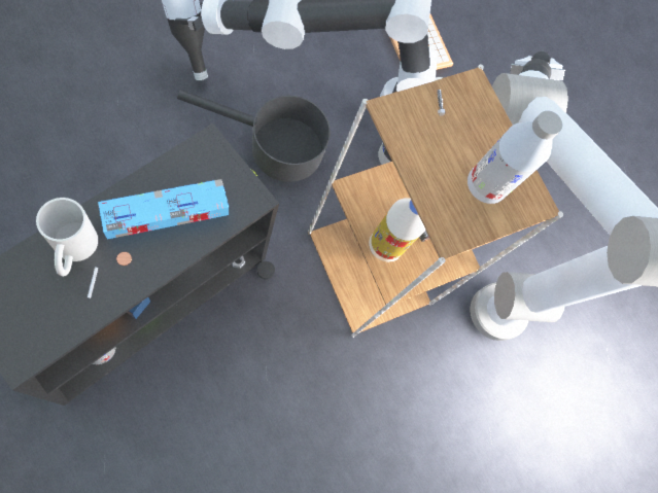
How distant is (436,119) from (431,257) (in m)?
0.31

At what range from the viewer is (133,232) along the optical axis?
96.9 cm

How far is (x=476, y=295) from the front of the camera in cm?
137.2

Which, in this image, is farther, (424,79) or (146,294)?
(424,79)

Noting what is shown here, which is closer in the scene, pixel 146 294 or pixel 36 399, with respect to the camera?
pixel 146 294

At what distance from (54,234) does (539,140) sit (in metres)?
0.71

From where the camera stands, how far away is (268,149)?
141.8 cm

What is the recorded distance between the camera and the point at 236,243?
116.5cm

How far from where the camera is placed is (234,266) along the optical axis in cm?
130.1

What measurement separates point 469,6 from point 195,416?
1.25 m

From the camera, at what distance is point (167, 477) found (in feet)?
3.84

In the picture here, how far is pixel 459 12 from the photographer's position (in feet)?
5.40

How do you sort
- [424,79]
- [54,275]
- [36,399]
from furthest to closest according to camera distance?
[424,79] > [36,399] > [54,275]

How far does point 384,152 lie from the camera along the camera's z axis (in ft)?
4.67

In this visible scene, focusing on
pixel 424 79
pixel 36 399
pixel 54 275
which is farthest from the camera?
pixel 424 79

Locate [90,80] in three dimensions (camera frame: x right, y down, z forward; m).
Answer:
(-0.544, -0.378, 1.399)

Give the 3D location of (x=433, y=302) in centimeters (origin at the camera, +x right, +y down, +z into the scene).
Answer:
(22.8, 12.2, 134.8)

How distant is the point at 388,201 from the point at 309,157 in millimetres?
366

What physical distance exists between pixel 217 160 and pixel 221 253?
195mm

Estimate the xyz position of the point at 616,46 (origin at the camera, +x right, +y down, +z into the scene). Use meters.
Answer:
(0.793, -0.551, 1.703)

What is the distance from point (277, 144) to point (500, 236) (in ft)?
2.39

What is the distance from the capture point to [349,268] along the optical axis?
136.0cm
